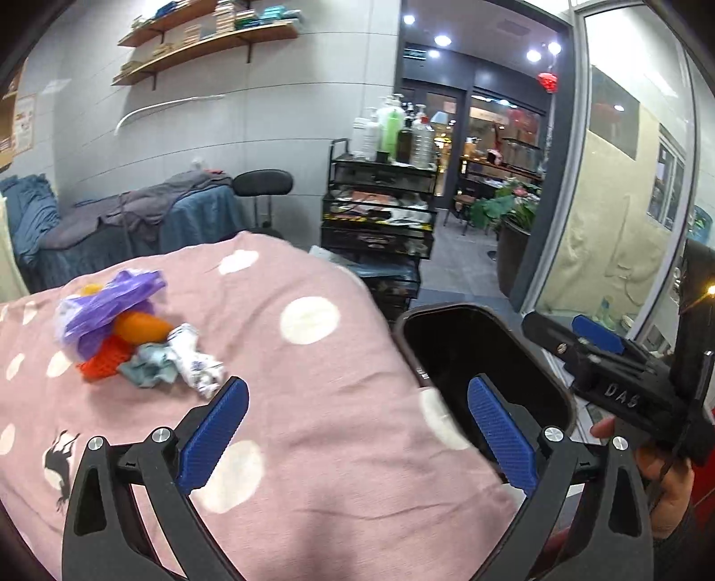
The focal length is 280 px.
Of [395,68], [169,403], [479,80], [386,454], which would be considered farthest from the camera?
[479,80]

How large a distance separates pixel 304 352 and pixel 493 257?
2881 mm

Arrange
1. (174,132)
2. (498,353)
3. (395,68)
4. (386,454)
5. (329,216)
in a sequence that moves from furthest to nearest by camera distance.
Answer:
(174,132) > (395,68) > (329,216) > (498,353) > (386,454)

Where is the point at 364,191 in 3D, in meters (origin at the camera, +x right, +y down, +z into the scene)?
(0.019, -0.338, 0.813)

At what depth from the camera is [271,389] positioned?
9.70 inches

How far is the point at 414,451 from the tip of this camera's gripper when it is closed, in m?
0.099

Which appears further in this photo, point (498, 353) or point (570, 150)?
point (570, 150)

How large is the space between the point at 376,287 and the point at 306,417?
67.5 centimetres

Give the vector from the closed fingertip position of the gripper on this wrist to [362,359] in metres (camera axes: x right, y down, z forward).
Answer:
(0.004, 0.022, 0.129)

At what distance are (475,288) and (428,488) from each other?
6.955ft

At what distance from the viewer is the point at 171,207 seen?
768mm

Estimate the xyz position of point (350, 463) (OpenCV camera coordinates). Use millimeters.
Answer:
(-6, 114, 168)

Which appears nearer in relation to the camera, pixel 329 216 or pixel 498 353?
pixel 498 353

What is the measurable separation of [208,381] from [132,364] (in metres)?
0.099

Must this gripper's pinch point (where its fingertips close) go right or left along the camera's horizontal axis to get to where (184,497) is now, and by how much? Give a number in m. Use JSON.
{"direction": "left", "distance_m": 0.042}

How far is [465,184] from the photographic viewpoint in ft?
11.643

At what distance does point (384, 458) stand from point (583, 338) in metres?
0.150

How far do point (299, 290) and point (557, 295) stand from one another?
1782mm

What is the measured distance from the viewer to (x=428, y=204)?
0.826 metres

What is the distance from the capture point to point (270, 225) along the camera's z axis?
4.404 feet

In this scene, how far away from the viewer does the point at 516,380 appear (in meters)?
0.393

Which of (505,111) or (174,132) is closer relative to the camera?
(174,132)

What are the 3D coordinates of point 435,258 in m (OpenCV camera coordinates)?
(0.725, -0.396, 2.497)

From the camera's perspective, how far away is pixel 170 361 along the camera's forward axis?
235 mm

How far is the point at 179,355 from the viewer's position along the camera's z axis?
242mm

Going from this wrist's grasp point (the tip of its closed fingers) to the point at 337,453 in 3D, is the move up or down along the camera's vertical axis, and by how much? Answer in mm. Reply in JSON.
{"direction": "down", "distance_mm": 76}

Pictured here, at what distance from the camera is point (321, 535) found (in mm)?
118
